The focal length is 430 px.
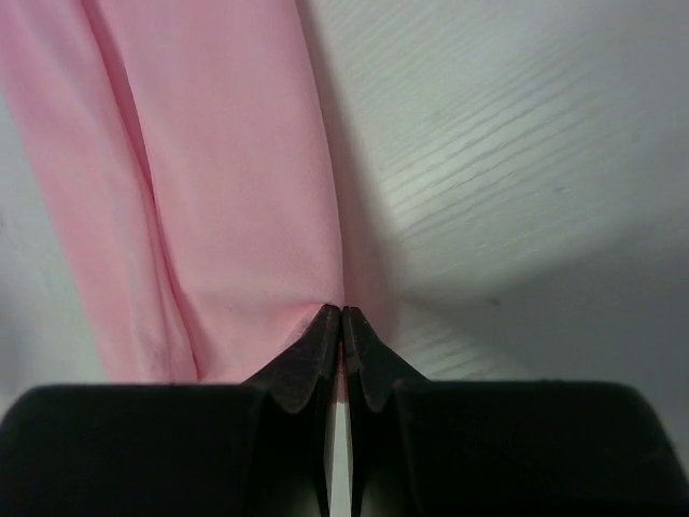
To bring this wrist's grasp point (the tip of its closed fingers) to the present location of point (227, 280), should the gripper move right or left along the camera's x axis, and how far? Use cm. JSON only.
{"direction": "left", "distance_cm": 5.1}

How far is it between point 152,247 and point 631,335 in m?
0.22

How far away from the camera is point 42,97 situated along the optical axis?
10.03 inches

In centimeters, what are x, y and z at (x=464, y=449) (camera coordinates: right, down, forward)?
(0.9, 1.4, 3.0)

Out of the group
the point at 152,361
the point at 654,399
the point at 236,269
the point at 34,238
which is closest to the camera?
the point at 654,399

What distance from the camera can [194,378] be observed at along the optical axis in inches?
9.09

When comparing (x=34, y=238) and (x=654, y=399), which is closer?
(x=654, y=399)

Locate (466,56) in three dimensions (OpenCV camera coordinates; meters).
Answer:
(0.039, -0.062, 0.131)

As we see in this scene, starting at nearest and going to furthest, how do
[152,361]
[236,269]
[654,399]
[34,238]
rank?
[654,399], [236,269], [152,361], [34,238]

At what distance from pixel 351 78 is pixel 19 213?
0.30 meters

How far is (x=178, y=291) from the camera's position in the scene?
8.82 inches

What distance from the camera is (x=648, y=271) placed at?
117mm

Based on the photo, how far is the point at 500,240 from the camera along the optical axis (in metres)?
0.14

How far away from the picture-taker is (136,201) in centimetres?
22.6

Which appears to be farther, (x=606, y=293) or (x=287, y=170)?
(x=287, y=170)

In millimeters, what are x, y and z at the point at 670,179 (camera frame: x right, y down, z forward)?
(87, -21, 111)

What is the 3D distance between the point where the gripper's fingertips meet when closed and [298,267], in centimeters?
3.3

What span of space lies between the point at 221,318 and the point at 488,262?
131 mm

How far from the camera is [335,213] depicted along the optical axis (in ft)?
0.54

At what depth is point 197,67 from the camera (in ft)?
0.60

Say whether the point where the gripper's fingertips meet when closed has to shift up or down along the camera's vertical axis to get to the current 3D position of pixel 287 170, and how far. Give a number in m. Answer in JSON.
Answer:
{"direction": "up", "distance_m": 0.053}

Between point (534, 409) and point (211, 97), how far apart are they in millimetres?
186

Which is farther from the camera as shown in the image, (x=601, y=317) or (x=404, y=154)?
(x=404, y=154)

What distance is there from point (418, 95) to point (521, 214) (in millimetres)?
52

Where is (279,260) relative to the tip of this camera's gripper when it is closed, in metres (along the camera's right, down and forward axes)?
(-0.024, -0.017, 0.030)

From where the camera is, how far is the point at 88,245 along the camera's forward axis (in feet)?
0.87
